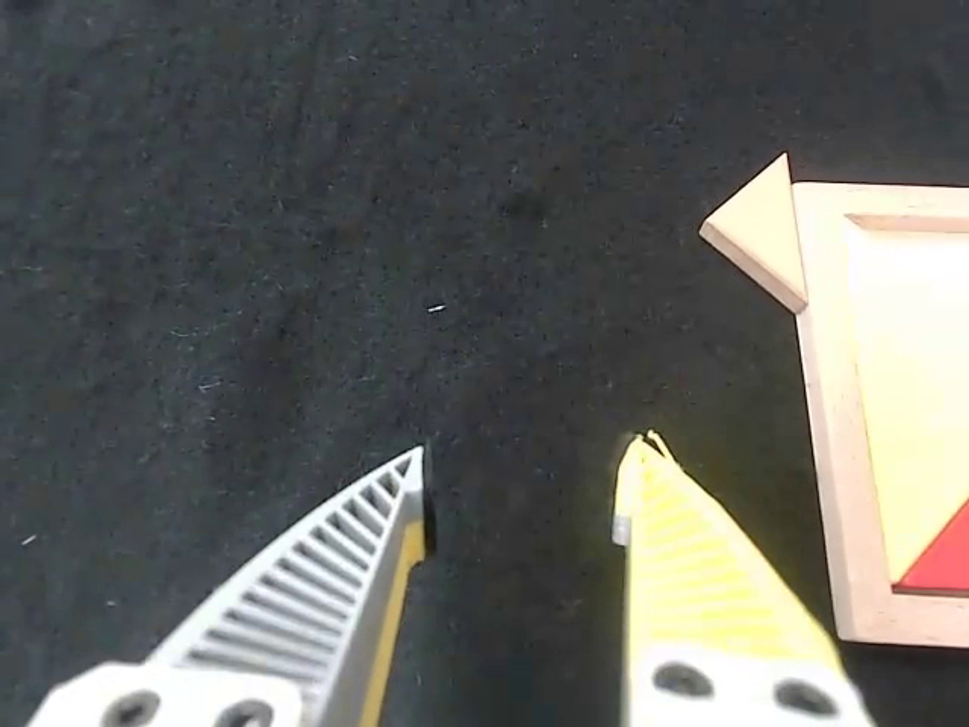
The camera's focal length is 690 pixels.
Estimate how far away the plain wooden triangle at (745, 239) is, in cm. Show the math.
Physical size ≈ 2.3 cm
Opposite edges: (710, 244), (797, 232)
Size in the image = √((797 - 710)² + (244 - 232)²) = 88 px
Distance = focal length × physical size / size in the image = 690 × 2.3 / 88 = 18.0 cm
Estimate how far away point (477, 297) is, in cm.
18.9
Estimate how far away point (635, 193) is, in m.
0.20
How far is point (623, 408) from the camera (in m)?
0.18
